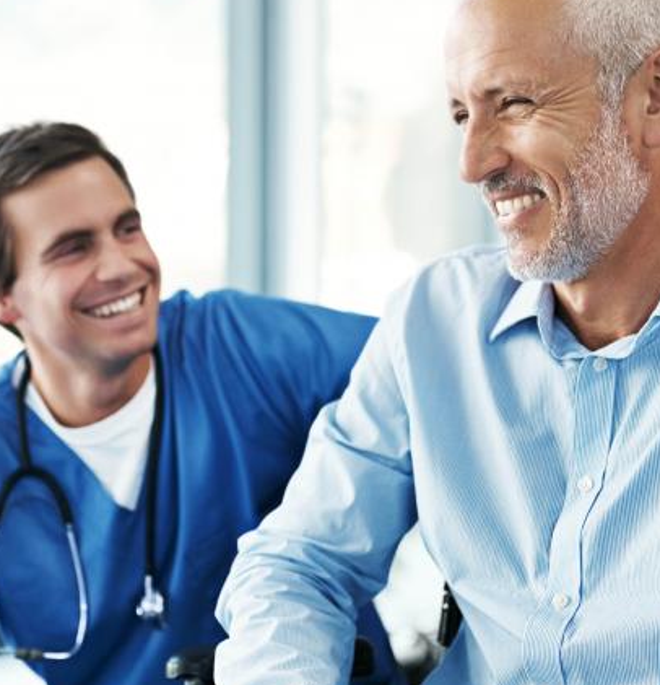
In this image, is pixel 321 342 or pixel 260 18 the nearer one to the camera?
pixel 321 342

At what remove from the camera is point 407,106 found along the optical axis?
144 inches

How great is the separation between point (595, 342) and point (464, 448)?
0.16 m

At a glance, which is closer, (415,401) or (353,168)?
(415,401)

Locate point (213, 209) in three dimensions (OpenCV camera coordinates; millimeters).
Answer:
(-255, -292, 2997)

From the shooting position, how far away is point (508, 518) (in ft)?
4.19

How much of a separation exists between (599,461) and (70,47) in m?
1.73

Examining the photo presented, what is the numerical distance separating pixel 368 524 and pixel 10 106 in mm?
1431

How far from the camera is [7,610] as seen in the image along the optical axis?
1.57 meters

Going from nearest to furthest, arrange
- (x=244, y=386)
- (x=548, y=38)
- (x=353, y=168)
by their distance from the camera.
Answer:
(x=548, y=38) → (x=244, y=386) → (x=353, y=168)

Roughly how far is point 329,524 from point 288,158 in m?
1.86

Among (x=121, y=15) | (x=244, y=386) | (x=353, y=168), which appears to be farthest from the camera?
(x=353, y=168)

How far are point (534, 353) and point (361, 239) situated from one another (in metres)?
2.15

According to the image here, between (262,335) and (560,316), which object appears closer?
(560,316)

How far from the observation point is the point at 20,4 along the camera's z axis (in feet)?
8.22

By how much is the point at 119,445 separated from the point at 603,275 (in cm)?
62

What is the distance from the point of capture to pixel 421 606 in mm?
3208

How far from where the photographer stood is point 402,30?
12.0 ft

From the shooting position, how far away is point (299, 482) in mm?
1401

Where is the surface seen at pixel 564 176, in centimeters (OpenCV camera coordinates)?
(21, -15, 127)

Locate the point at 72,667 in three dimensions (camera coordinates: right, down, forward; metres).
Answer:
(-0.30, 0.38, 1.58)

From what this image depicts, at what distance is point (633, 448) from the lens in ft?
4.00

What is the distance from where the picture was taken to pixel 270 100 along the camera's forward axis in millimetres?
3137
